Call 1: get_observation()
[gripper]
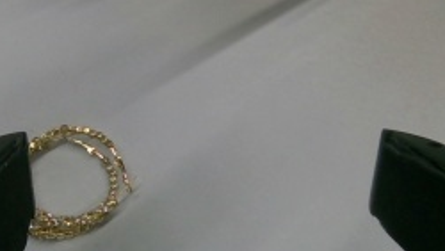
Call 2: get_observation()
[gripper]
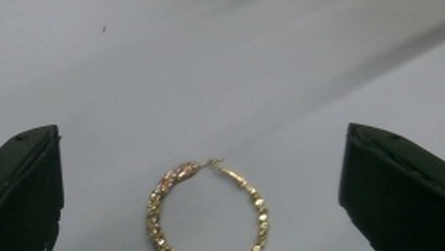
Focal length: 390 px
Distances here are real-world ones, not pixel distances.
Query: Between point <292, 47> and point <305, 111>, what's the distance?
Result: 3.7 centimetres.
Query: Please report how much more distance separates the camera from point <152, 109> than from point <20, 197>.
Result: 9.8 centimetres.
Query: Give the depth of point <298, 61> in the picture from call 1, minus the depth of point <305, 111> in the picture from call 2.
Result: 4.0 centimetres.
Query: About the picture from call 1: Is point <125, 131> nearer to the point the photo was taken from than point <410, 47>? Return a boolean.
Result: True
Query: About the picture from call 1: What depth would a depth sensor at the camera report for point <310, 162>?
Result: 18.2 centimetres.
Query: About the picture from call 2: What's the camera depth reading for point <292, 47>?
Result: 19.6 centimetres.
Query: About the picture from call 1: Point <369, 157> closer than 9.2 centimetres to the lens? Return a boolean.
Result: False
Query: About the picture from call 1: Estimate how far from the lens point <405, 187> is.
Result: 8.9 centimetres.
